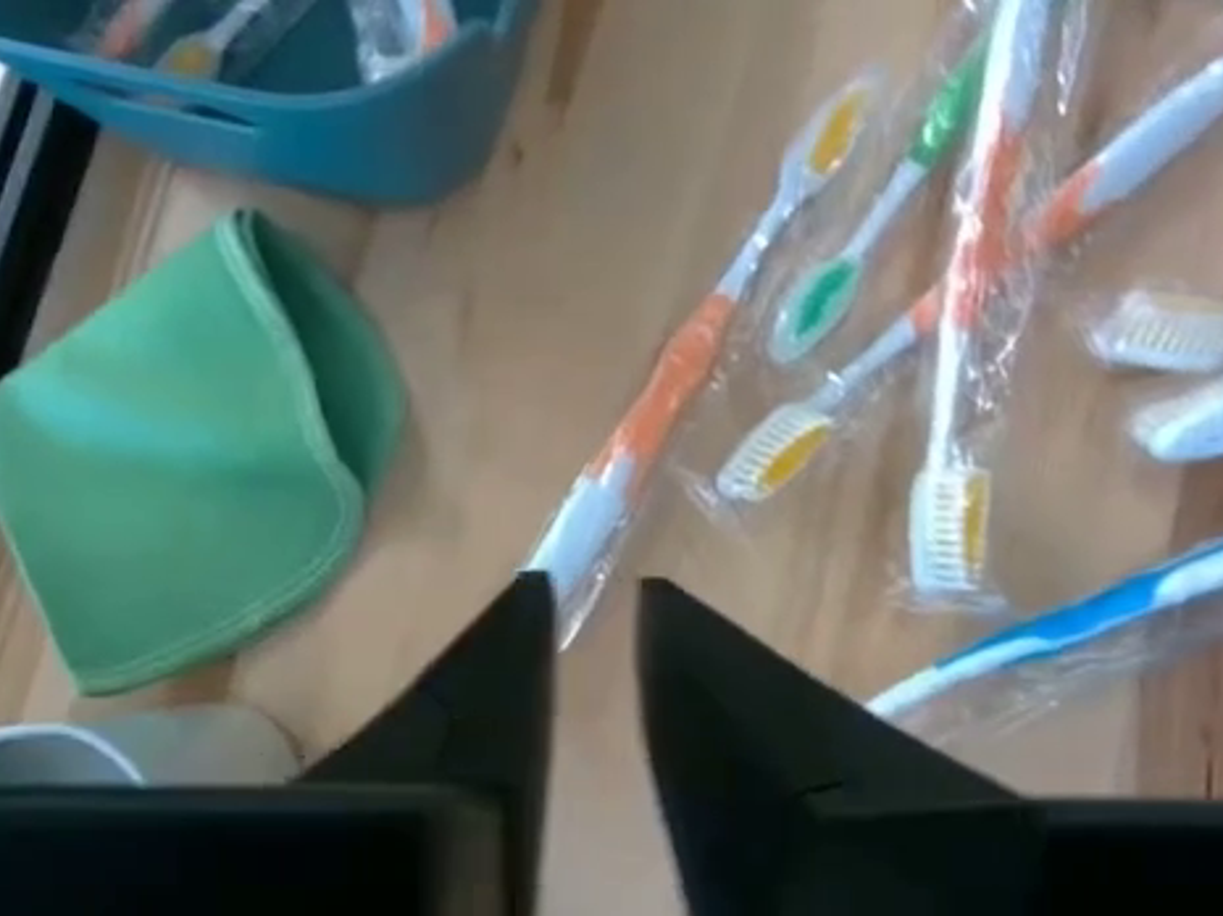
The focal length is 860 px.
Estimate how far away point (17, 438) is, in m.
0.236
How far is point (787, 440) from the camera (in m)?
0.214
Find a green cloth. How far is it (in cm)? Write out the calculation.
Pixel: (188, 451)
Edges: (26, 583), (378, 329)
Size in pixels = sqrt((378 - 26)^2 + (583 - 329)^2) = 434 px
Physical size: about 11.6 cm
Depth = focal length * physical size / size in pixels = 860 * 11.6 / 434 = 23.0 cm
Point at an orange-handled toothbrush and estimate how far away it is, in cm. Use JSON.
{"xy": [661, 419], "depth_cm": 22.6}
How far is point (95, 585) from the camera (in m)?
0.225
